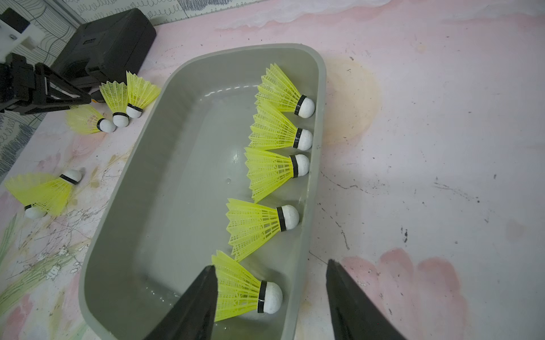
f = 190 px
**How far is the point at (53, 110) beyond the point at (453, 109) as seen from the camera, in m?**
0.105 m

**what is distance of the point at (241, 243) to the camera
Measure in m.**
0.190 m

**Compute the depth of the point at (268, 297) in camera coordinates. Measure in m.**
0.185 m

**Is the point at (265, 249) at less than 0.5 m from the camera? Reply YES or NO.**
YES

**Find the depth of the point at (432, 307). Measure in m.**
0.170 m

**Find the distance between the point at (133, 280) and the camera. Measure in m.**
0.253 m

